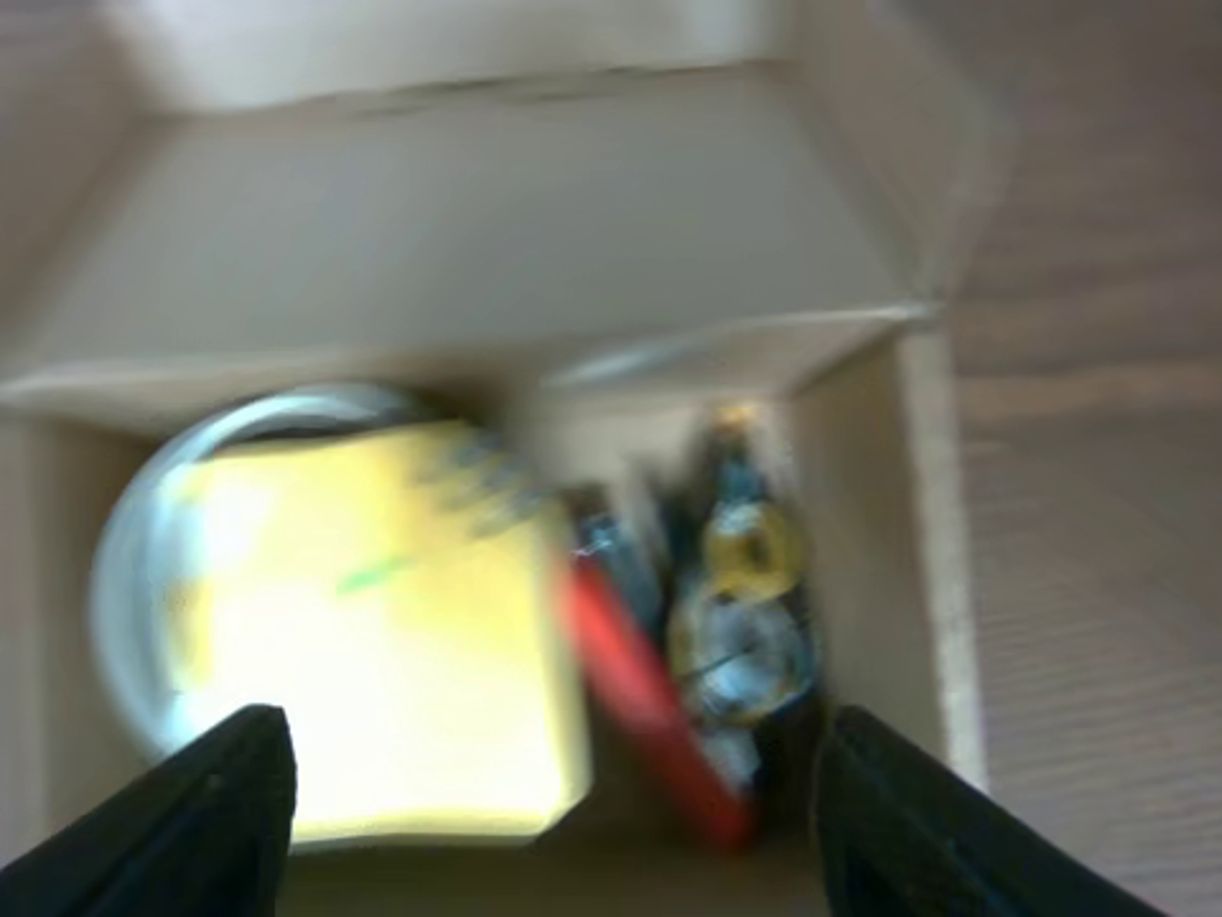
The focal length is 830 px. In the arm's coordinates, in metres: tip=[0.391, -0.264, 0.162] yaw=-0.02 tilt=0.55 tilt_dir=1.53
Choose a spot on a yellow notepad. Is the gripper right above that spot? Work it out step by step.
Yellow notepad: at (367, 615)
Going straight down, the gripper lands at: (540, 668)
Error right in the image ≈ -0.034 m
Error up in the image ≈ 0.009 m
Image right, in the arm's axes = (cos(yaw), sin(yaw)) = (cos(-0.02), sin(-0.02)) = (1.000, -0.020)
Image up, in the arm's axes = (-sin(yaw), cos(yaw)) = (0.020, 1.000)
Move = error right × image right + error up × image up = -0.034 × (1.000, -0.020) + 0.009 × (0.020, 1.000) = (-0.034, 0.010) m
New position = tip + move = (0.391, -0.264) + (-0.034, 0.010) = (0.357, -0.254) m
Distance to move = √((-0.034)² + 0.010²) = 0.035 m
Lined up (within 0.02 m)? 0.035 ≥ 0.02, so no
